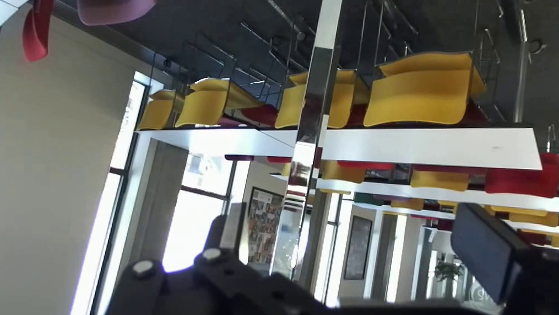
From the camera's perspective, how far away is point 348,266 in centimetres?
698.2

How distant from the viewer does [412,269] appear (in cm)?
745.3

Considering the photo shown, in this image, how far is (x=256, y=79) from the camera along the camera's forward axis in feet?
11.536

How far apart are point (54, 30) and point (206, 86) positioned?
1534 mm

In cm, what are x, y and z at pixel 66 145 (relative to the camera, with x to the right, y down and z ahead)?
(-184.7, -9.9, 324.1)

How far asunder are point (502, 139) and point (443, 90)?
15.73 inches

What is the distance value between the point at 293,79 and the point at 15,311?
9.531ft

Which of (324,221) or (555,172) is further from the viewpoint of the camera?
(324,221)

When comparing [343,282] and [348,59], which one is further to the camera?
[343,282]

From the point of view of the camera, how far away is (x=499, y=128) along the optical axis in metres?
1.657

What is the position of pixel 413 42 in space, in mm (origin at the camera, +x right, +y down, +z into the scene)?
(867, -742, 2482)

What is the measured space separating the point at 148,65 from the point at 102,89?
54.1cm

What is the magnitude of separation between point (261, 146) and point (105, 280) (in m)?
2.170

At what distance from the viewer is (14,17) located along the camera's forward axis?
9.614 ft

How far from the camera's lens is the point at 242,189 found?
4962 mm

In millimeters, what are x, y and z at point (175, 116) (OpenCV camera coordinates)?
(-845, -334, 3056)

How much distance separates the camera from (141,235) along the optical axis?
146.60 inches

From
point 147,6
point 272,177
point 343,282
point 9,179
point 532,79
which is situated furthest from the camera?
point 343,282

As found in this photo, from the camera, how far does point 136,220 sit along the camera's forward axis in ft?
12.083

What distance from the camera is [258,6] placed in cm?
244.6

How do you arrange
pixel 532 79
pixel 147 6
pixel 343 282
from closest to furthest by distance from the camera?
pixel 147 6 → pixel 532 79 → pixel 343 282

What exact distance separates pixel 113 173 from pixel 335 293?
15.046 ft

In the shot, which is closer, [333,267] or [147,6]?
[147,6]
